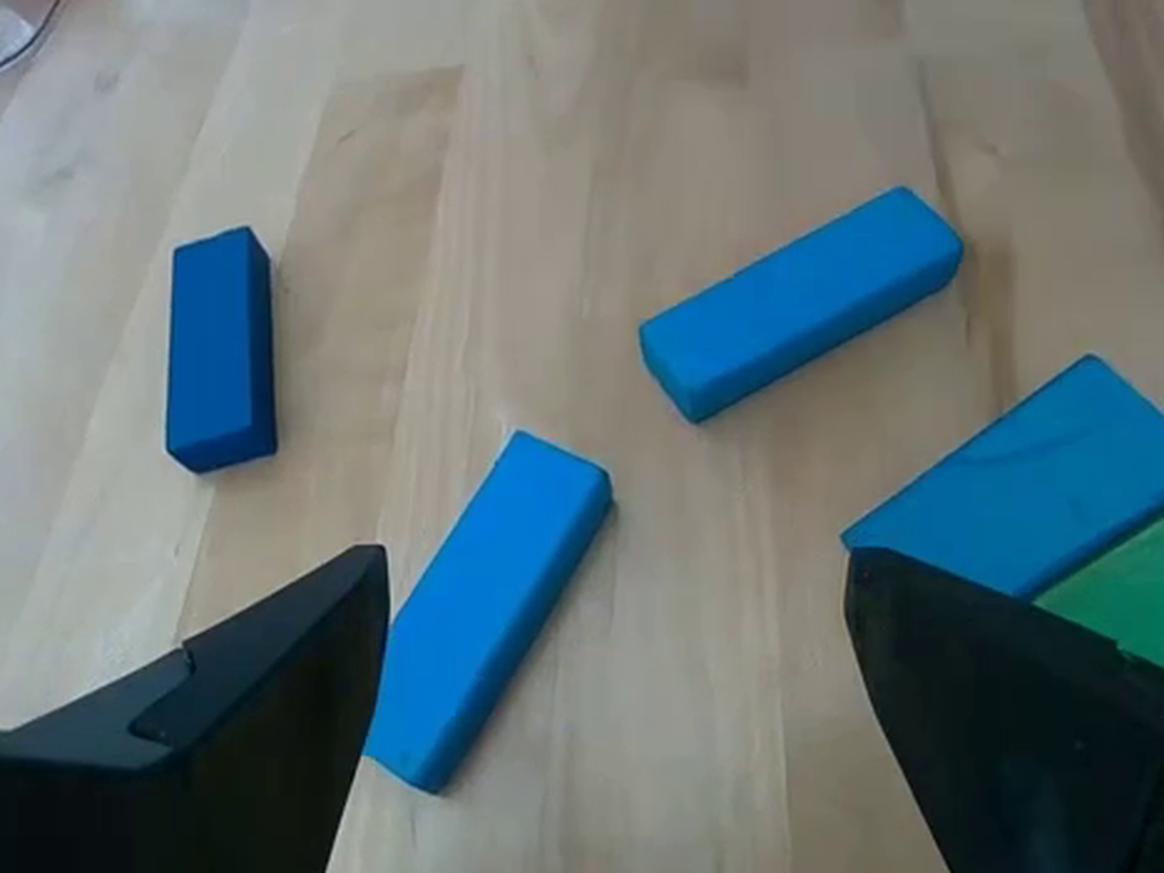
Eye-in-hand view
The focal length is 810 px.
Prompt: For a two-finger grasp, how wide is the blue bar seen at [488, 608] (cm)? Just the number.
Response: 2.7

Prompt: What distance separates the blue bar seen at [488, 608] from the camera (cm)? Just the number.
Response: 16.7

